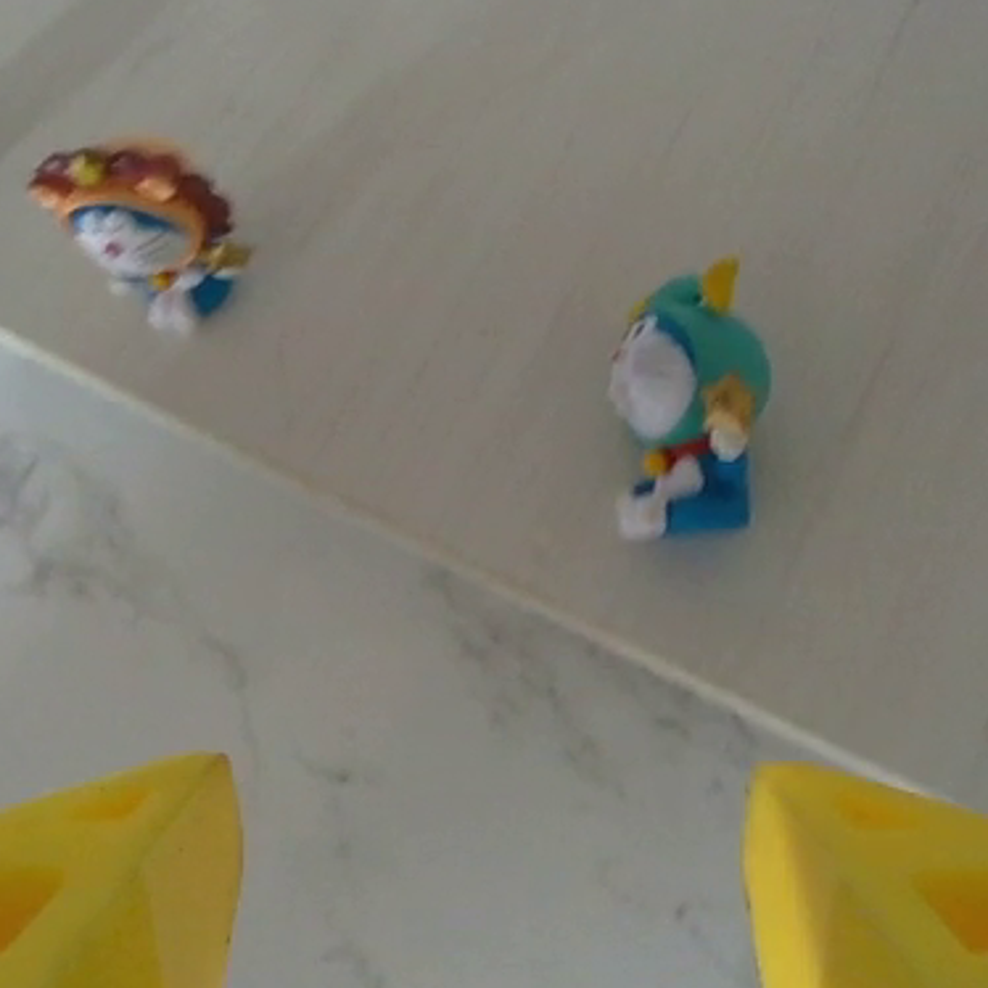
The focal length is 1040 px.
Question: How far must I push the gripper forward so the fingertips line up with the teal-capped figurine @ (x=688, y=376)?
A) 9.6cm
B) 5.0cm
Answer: A)

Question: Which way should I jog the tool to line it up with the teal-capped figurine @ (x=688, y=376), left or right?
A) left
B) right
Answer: B)

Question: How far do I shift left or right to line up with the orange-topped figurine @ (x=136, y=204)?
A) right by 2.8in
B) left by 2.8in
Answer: B)

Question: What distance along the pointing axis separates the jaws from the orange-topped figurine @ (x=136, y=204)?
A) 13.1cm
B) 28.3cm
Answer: A)

